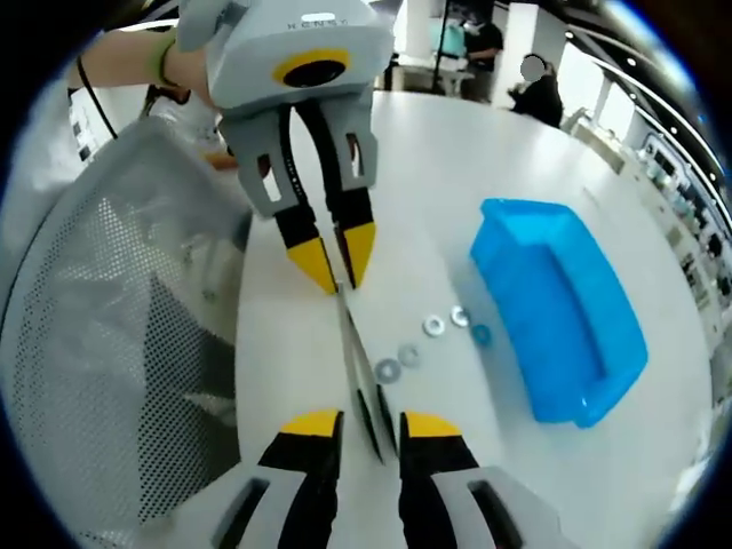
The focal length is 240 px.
<question>What distance separates the spot at pixel (x=512, y=335) from the camera? Round it.</question>
<answer>0.15m</answer>
<question>How far does the spot at pixel (x=295, y=255) lie from the point of view of this shot? Round it.</question>
<answer>0.14m</answer>
<question>From where this photo was taken, how far away is the spot at pixel (x=536, y=175)? Round it.</question>
<answer>0.30m</answer>
<question>Does the camera see the spot at pixel (x=573, y=270) at a greater distance than the spot at pixel (x=396, y=398)? Answer yes or no.</question>
<answer>yes</answer>
<question>Which is closer to the camera if you compare the spot at pixel (x=182, y=207) and the spot at pixel (x=410, y=140)?</question>
<answer>the spot at pixel (x=182, y=207)</answer>
<question>How far off is the spot at pixel (x=512, y=335) from the spot at pixel (x=295, y=255)? Round it.</question>
<answer>0.16m</answer>
